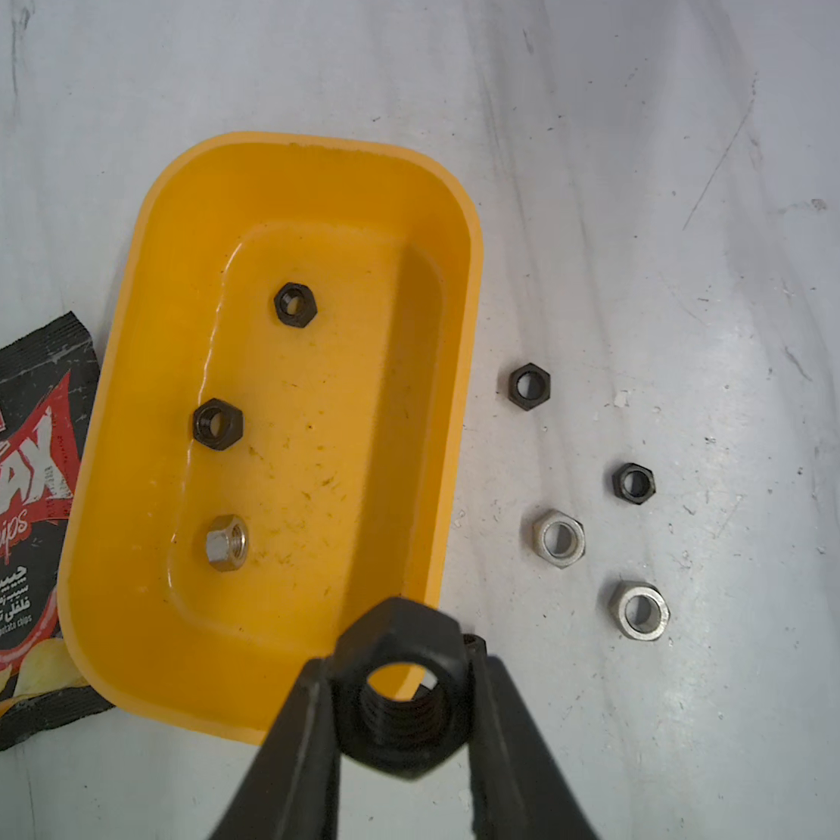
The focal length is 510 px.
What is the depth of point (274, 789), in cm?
6.6
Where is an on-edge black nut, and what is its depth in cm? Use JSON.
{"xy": [530, 384], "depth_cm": 26.9}
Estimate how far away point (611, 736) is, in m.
0.247
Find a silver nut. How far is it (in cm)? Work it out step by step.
Pixel: (555, 530)
Edges: (532, 525), (583, 552)
Span in pixels = √((583 - 532)² + (552 - 525)²) = 58 px
Actual span ≈ 2.7 cm
Depth = focal length × actual span / span in pixels = 510 × 2.7 / 58 = 23.7 cm
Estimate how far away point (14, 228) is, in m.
0.307
